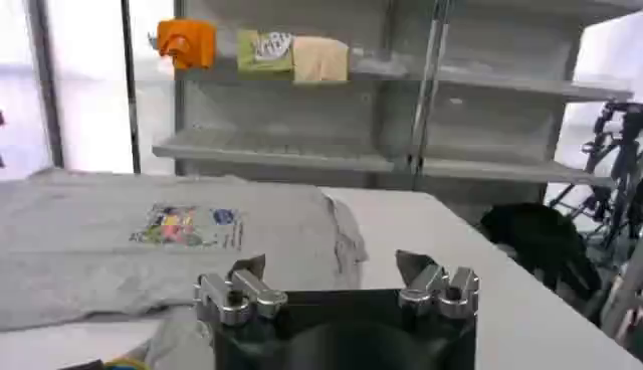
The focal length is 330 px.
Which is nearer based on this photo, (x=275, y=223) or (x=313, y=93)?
(x=275, y=223)

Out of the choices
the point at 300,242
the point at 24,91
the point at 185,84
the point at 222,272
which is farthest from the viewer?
the point at 24,91

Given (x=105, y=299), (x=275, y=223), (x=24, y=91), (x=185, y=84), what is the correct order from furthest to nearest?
(x=24, y=91), (x=185, y=84), (x=275, y=223), (x=105, y=299)

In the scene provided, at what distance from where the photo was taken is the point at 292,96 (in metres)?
1.542

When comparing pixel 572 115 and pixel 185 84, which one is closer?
pixel 185 84

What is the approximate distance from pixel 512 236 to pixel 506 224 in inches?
2.59

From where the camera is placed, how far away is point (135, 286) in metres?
0.354

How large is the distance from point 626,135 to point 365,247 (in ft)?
5.990

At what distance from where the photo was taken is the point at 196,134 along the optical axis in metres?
1.424

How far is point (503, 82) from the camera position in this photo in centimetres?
128.6

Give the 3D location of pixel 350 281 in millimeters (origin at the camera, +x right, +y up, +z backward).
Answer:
(30, -109, -405)

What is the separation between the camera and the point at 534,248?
4.409 ft

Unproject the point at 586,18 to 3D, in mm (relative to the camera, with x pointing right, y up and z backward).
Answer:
(1176, 776, -1484)

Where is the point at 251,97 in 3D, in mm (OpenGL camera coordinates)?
(-338, 431, -1524)

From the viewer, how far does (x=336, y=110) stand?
158.4 cm

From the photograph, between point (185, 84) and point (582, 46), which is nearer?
point (185, 84)

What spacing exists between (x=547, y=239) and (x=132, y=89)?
1604 millimetres

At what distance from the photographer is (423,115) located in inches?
45.61

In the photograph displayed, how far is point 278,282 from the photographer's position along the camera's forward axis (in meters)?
0.389

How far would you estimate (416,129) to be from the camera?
3.831 ft

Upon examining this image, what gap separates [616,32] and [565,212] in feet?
3.213

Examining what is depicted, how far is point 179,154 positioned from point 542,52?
1.759 meters

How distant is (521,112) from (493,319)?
1658 millimetres
